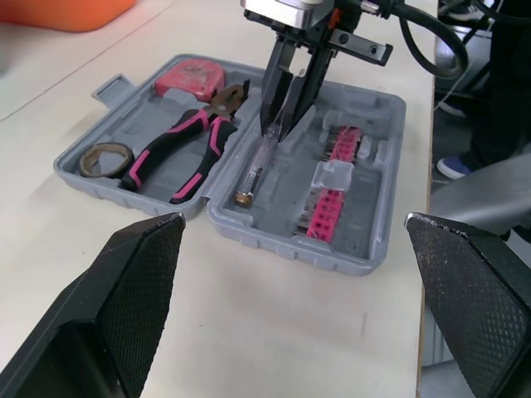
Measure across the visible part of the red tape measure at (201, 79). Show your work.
Real size ≈ 6.1 cm
Opposite edges: (164, 74), (224, 83)
Size in pixels = sqrt((224 - 164)^2 + (83 - 74)^2) = 61 px
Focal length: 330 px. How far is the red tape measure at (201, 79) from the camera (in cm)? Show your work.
Depth = focal length * real size / size in pixels = 330 * 6.1 / 61 = 33.0 cm
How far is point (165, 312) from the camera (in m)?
0.09
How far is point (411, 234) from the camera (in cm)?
10.2
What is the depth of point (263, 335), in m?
0.18
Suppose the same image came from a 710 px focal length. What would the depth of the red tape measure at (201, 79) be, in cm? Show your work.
Depth = focal length * real size / size in pixels = 710 * 6.1 / 61 = 71.0 cm
